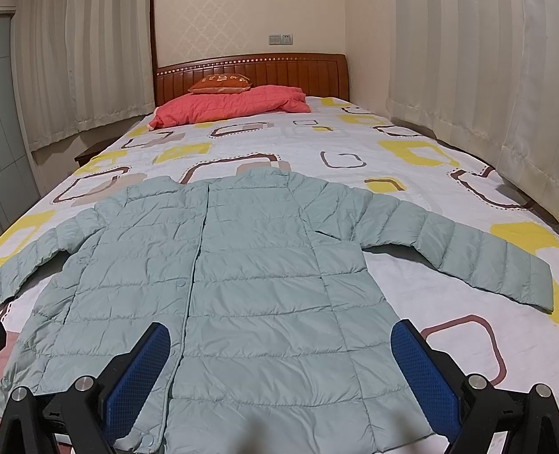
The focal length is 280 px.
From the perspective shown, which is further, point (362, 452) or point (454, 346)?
point (454, 346)

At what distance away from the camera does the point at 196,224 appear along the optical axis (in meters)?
0.409

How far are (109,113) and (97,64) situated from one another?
1.336 ft

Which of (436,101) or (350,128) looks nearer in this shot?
(436,101)

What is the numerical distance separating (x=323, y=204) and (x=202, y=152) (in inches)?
19.81

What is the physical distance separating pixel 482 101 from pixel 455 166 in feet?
0.730

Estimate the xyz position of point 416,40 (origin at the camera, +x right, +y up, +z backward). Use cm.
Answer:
(52.3, 73.6, -78.5)

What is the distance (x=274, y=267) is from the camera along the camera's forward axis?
0.314m

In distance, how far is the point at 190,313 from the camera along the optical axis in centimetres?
25.7

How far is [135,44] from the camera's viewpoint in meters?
1.382

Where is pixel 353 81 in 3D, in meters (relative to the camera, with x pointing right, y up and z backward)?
(0.496, 1.004, -1.651)

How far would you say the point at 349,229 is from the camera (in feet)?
1.262

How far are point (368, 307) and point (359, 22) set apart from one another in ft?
5.820

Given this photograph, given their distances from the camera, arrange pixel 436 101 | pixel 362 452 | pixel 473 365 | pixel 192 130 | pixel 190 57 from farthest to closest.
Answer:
pixel 190 57 > pixel 192 130 > pixel 436 101 > pixel 473 365 > pixel 362 452

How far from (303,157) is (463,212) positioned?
41.3 centimetres

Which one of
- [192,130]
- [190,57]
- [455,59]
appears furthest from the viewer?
[190,57]

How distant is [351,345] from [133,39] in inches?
82.56

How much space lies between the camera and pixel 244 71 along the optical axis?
1651 millimetres

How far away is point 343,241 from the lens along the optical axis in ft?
1.166

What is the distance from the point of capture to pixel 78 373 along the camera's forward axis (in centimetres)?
18.5

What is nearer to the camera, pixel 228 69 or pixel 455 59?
pixel 455 59

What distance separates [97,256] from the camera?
1.096ft

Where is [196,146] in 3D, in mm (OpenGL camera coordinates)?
(-273, 270, -865)
